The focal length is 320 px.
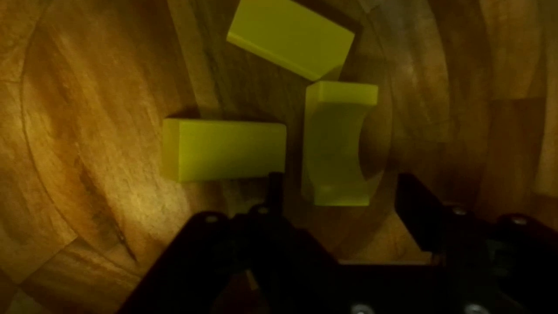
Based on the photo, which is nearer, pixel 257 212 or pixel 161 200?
pixel 257 212

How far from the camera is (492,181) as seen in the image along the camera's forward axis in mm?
154

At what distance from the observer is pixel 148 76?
157 millimetres

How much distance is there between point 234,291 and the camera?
177 millimetres

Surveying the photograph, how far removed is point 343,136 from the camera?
0.175 metres

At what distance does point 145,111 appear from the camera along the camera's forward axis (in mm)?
159

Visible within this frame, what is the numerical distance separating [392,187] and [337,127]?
0.170ft

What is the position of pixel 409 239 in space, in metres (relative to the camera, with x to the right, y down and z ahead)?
(0.073, 0.046, 0.180)

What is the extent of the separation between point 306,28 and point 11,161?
0.146 m

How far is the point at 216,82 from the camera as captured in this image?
0.545 ft

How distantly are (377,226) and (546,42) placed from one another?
4.57 inches

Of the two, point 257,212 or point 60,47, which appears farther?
point 60,47

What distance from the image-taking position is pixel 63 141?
14.8cm

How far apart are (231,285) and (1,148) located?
0.125m

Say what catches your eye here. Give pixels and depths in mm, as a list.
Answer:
- rectangular block (230,151): 158 mm
- arched block (331,140): 173 mm

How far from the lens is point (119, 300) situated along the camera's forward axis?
0.153m

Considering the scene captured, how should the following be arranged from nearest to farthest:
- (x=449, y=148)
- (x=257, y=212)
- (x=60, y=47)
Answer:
(x=257, y=212)
(x=60, y=47)
(x=449, y=148)

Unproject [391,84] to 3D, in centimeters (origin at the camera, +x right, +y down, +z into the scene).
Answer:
(6.3, -4.2, 18.3)
